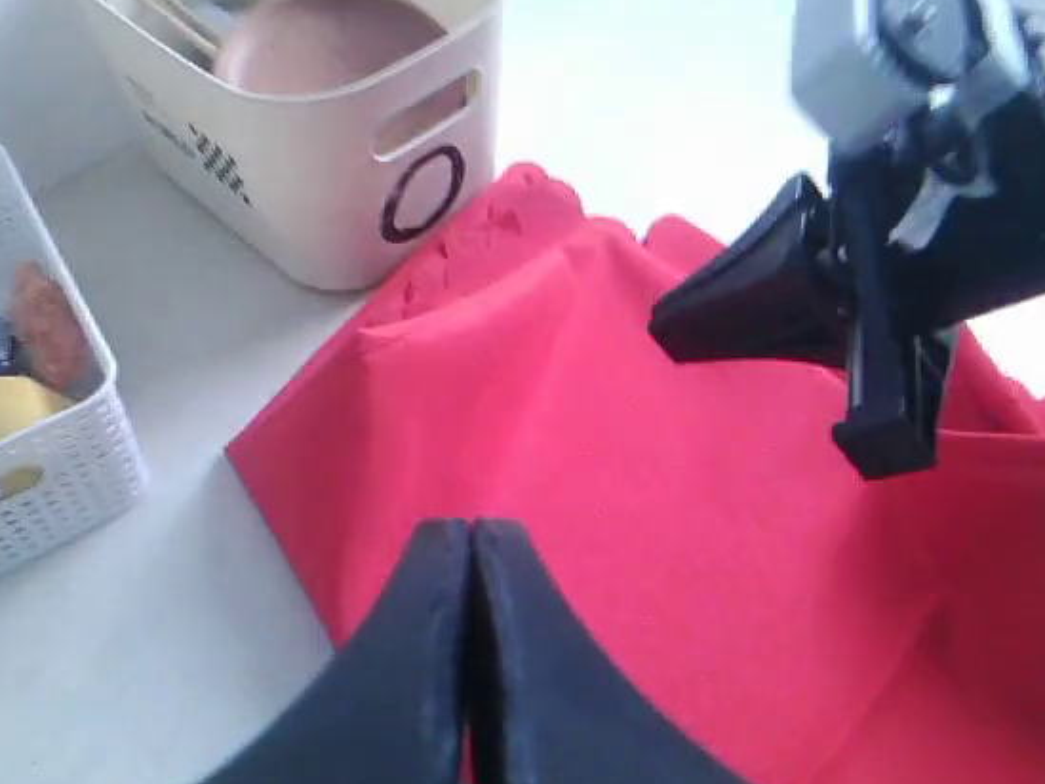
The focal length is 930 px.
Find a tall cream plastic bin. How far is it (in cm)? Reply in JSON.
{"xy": [295, 170], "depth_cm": 49.3}
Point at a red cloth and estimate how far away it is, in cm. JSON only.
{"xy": [867, 646], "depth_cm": 41.1}
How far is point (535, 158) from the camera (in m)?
0.658
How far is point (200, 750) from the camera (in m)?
0.391
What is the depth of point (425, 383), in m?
0.465
